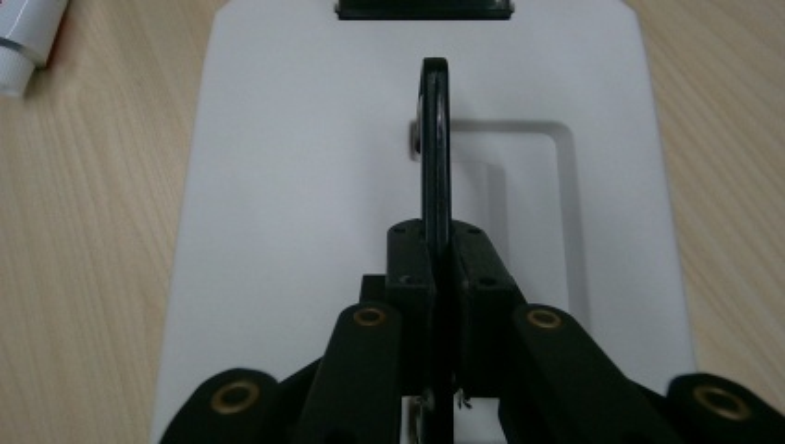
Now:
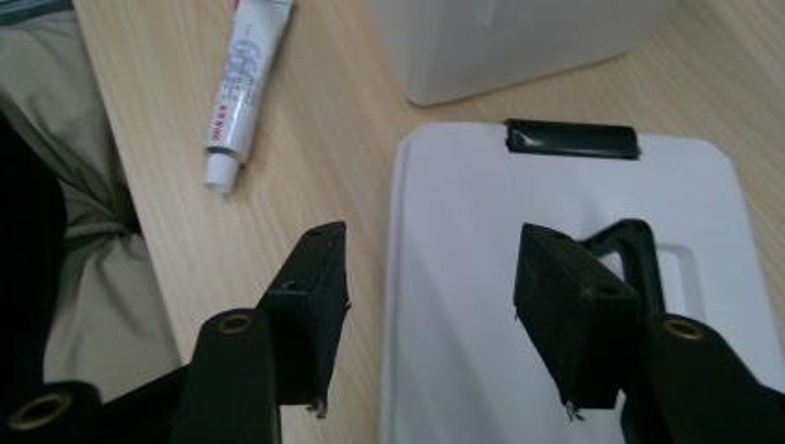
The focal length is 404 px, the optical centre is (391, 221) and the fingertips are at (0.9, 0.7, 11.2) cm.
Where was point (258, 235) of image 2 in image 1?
[61, 146]
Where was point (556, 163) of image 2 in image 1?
[398, 31]
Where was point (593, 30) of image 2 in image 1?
out of view
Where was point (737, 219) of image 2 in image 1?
[636, 86]
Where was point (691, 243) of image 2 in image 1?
[570, 119]
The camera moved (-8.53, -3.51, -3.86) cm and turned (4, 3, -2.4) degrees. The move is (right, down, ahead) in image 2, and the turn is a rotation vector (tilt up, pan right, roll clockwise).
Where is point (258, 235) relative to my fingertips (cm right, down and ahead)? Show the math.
Same point in image 1: (61, 146)
Lens distortion: small
With the camera's turn undone = (61, 146) rotated by (-4, -3, 2.4) degrees = (31, 158)
Shift in x = 31 - 258 = -227 px
Pixels from centre = 31 - 391 = -360 px
Depth = (focal length · move right - pixels from centre · move ahead) / shift = (404 · (-8.53) - (-360) · (-3.86)) / (-227) = (-3446.12 - 1389.6) / (-227) = -4835.72 / (-227) = 21.3 cm
Right of the camera = (x - centre x) · depth / focal length = (258 - 391) · 21.3 / 404 = -7.0 cm
Down from the camera = (y - centre y) · depth / focal length = (235 - 221) · 21.3 / 404 = 0.7 cm
Offset = (right, down, depth) - fingertips = (-7.0, 0.7, 21.3) - (0.9, 0.7, 11.2) = (-7.9, 0.0, 10.1) cm
Between the fingers? no
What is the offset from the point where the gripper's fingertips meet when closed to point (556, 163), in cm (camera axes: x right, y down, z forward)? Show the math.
Same point in image 1: (398, 31)
Lens distortion: small
With the camera's turn undone = (398, 31) rotated by (-4, -3, 2.4) degrees = (384, 64)
Shift in x = 384 - 556 = -172 px
Pixels from centre = 384 - 391 = -7 px
Depth = (focal length · move right - pixels from centre · move ahead) / shift = (404 · (-8.53) - (-7) · (-3.86)) / (-172) = (-3446.12 - 27.02) / (-172) = -3473.14 / (-172) = 20.2 cm
Right of the camera = (x - centre x) · depth / focal length = (556 - 391) · 20.2 / 404 = 8.2 cm
Down from the camera = (y - centre y) · depth / focal length = (163 - 221) · 20.2 / 404 = -2.9 cm
Offset = (right, down, depth) - fingertips = (8.2, -2.9, 20.2) - (0.9, 0.7, 11.2) = (7.3, -3.6, 9.0) cm
Between the fingers? no
